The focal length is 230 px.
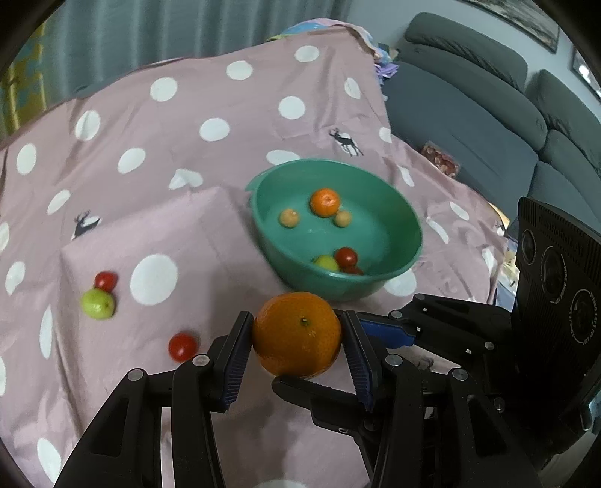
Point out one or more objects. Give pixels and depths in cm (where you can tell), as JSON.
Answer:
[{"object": "green fruit", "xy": [97, 304]}, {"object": "pink dotted cloth", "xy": [210, 240], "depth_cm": 27.5}, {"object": "green bowl", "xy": [338, 289], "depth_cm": 22.0}, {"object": "grey sofa", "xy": [469, 124], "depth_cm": 51.3}, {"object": "large orange", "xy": [296, 334], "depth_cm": 9.6}]

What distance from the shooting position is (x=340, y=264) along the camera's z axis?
0.931 ft

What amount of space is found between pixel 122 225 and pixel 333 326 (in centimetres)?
30.8

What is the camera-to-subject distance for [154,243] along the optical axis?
10.68 inches

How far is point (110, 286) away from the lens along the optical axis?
0.216 metres

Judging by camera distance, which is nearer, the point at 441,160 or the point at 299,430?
the point at 299,430

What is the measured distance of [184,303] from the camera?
23.5 cm

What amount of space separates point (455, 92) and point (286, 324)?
94.8 centimetres

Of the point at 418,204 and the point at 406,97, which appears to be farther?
the point at 406,97

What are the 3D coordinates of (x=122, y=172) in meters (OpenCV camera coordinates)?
(-0.361, -0.173, 0.351)

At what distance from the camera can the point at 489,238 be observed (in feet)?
1.485

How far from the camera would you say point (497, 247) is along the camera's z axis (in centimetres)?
41.8

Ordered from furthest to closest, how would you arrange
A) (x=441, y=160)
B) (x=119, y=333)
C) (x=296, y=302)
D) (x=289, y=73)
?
(x=441, y=160)
(x=289, y=73)
(x=119, y=333)
(x=296, y=302)

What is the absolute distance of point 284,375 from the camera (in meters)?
0.094

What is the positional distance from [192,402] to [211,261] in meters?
0.223

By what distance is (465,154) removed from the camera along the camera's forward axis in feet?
1.703

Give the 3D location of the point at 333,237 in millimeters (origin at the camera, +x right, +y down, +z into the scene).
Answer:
(51, -27, 330)

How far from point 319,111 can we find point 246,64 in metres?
0.241
